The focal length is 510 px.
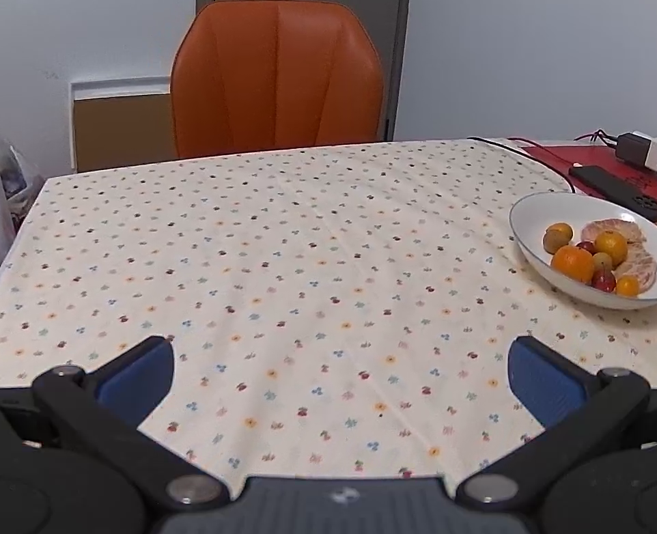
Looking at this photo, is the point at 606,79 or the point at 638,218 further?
the point at 606,79

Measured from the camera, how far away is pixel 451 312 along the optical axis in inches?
16.90

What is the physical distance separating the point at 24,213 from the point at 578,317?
5.924 ft

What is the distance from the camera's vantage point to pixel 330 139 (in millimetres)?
1157

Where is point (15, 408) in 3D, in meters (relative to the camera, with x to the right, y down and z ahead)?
(-0.062, 0.029, 0.084)

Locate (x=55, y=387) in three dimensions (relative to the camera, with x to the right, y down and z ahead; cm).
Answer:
(-5.3, 2.4, 8.6)

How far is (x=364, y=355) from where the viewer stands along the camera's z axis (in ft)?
1.247

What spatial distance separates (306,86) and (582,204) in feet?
2.509

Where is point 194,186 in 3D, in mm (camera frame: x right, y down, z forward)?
(-162, -95, 592)

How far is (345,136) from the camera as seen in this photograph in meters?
1.139

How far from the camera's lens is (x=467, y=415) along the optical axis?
0.334m

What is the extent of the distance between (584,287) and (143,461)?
415mm

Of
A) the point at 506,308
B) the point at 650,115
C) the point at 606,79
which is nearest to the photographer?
the point at 506,308

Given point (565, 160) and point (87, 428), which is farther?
point (565, 160)

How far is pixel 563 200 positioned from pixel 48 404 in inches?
22.73

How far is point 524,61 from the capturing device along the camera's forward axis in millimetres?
1363

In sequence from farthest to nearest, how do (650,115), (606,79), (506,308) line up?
(606,79) → (650,115) → (506,308)

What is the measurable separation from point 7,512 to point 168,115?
1.910m

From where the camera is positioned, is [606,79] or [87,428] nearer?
[87,428]

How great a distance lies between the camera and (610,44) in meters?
1.036

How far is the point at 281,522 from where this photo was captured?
0.057 m

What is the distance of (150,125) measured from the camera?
1777 millimetres
